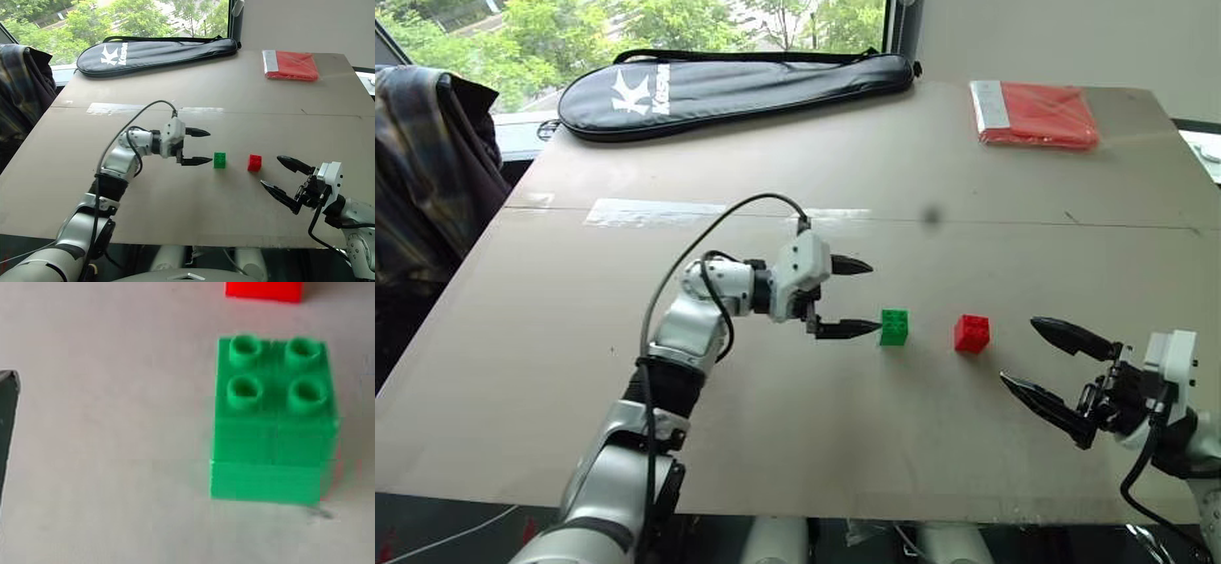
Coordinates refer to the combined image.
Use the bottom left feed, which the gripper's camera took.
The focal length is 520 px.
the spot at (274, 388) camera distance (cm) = 14.2
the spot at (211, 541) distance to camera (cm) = 15.2
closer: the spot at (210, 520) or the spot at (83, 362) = spot at (210, 520)
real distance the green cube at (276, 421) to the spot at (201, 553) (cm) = 4.3
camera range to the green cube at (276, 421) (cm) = 13.7
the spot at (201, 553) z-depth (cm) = 14.9
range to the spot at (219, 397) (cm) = 14.3
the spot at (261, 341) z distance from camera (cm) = 15.1
